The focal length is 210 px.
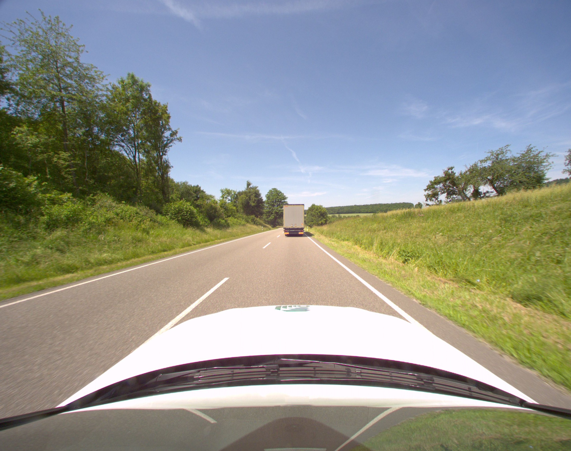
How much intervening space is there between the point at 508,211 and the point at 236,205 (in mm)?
56804

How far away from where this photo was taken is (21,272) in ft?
20.8

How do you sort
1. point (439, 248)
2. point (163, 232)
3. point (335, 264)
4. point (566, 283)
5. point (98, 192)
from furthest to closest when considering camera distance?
point (98, 192) → point (163, 232) → point (335, 264) → point (439, 248) → point (566, 283)

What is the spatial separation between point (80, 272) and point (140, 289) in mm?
4115

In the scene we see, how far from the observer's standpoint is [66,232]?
10.2 m

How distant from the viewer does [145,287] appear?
5.22m

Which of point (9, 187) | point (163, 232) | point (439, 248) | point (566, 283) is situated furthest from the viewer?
point (163, 232)

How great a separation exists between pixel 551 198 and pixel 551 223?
513 centimetres

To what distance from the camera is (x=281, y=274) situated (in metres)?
6.50

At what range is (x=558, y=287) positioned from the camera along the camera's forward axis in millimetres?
3889

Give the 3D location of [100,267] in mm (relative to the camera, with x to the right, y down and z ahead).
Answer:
(-6712, 1519, 7595)

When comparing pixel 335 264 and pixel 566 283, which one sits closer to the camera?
pixel 566 283

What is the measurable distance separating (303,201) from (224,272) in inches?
745

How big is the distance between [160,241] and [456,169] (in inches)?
1704

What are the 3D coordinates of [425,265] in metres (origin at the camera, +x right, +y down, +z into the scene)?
(4.44, 1.31, 6.97)

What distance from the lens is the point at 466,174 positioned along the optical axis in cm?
3350

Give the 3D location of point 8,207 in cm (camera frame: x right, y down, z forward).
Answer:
(-1332, -79, 1012)

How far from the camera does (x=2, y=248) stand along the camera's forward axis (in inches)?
311

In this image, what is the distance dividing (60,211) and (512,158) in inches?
1930

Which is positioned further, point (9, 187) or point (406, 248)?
point (9, 187)

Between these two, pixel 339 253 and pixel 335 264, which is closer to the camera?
pixel 335 264

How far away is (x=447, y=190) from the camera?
39039mm

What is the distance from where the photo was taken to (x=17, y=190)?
1041 centimetres
